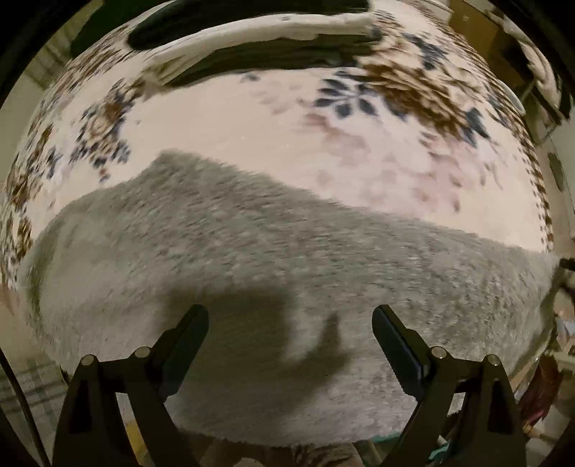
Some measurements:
Determine whether the point at (388, 140) is positioned farther from the camera than the point at (416, 385). Yes.
Estimate depth: the point at (191, 98). I need it in cm. 20.0
the depth at the point at (176, 106) in cm? 19.9
what depth is the point at (424, 368) at
I need it in cm. 6.0
Give me the range from the camera to the point at (208, 96). I need it in cm. 19.8
In this picture, how far from the camera is the point at (134, 360) in cm? 5.8
What's the as-the-crow-flies distance from the point at (208, 96) to the point at (424, 368) in cm? 29.3
